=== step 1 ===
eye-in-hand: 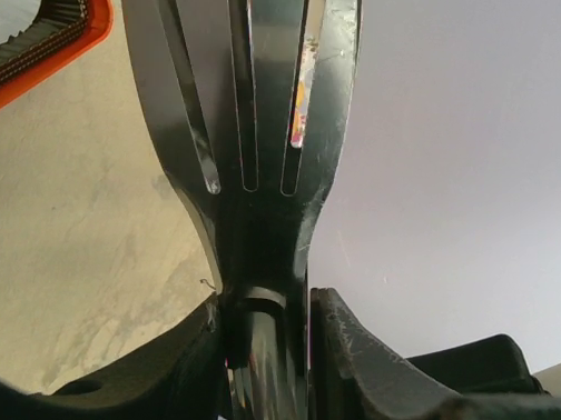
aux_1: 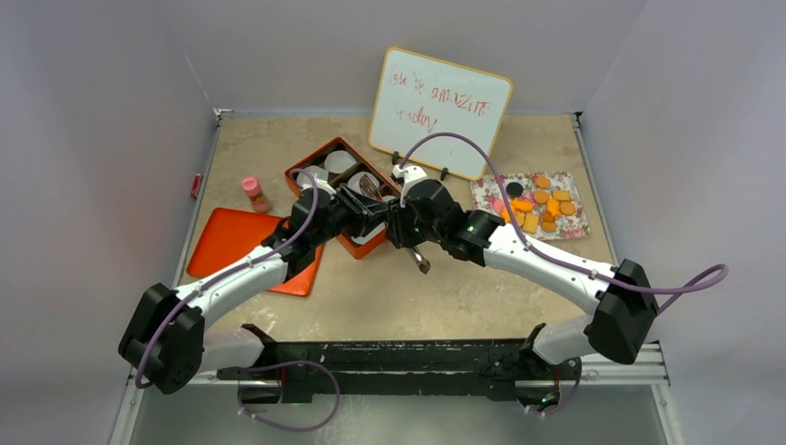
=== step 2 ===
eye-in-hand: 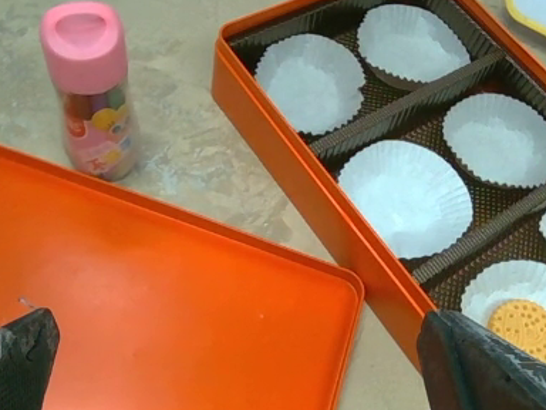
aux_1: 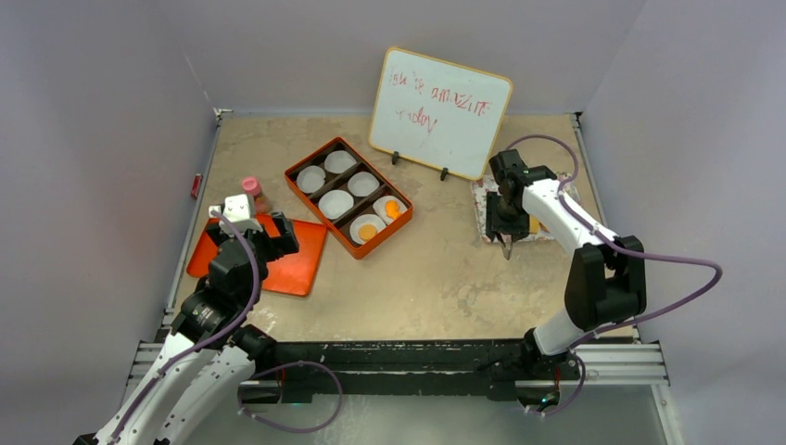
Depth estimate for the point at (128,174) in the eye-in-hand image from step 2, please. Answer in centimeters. 41.1 cm.
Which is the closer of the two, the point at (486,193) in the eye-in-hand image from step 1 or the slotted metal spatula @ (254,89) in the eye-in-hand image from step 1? The slotted metal spatula @ (254,89) in the eye-in-hand image from step 1.
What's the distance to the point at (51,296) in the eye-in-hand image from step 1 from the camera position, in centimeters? 32.4 cm.
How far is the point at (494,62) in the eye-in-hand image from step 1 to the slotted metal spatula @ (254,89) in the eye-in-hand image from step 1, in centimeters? 69.8 cm.
